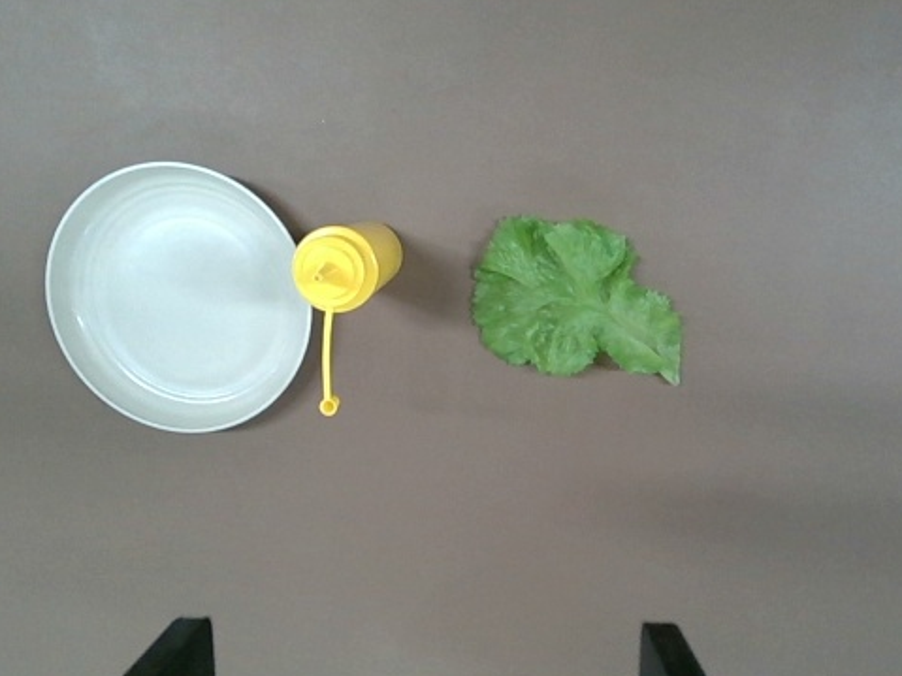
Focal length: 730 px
<question>From the camera's view, can you rule out the yellow squeeze bottle at pixel (339, 262) being to the right of the green lettuce leaf?</question>
<answer>Yes.</answer>
<question>Between the green lettuce leaf and the yellow squeeze bottle at pixel (339, 262), which would min() with key set to pixel x return, the yellow squeeze bottle at pixel (339, 262) or the green lettuce leaf?</question>
<answer>The yellow squeeze bottle.</answer>
